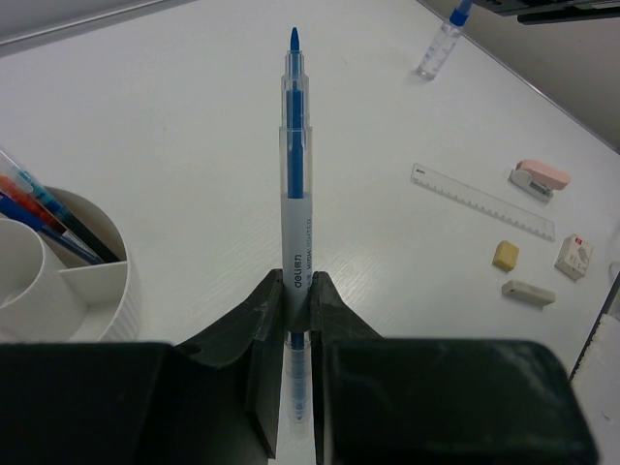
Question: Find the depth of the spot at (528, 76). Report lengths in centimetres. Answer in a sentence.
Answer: The distance from the camera to the spot at (528, 76) is 75.1 cm.

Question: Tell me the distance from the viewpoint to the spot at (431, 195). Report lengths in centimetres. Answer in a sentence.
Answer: Relative to the camera, the spot at (431, 195) sits at a depth of 48.2 cm.

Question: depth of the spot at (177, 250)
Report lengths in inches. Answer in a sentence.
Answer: The distance from the camera to the spot at (177, 250) is 14.6 in.

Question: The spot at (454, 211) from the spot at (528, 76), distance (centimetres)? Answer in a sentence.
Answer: The direct distance between the spot at (454, 211) and the spot at (528, 76) works out to 47.3 cm.

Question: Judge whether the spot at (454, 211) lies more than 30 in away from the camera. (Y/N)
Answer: N

